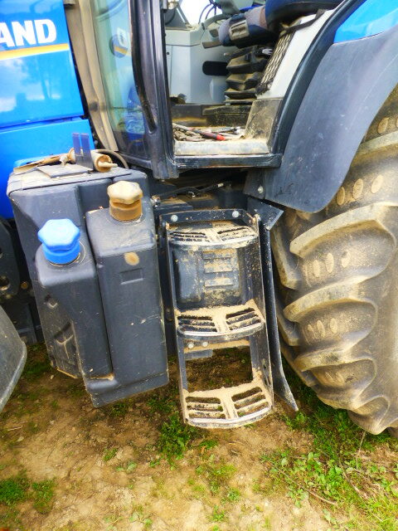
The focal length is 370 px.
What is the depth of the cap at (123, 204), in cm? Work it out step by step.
Endpoints: (125, 180), (125, 222)
True span ≈ 13.0 cm
Apparent span = 222 - 180 = 42 px
Depth = focal length × true span / apparent span = 370 × 13.0 / 42 = 114.5 cm
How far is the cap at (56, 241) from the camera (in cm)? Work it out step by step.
Endpoints: (59, 218), (59, 265)
True span ≈ 13.4 cm
Apparent span = 265 - 218 = 47 px
Depth = focal length × true span / apparent span = 370 × 13.4 / 47 = 105.5 cm
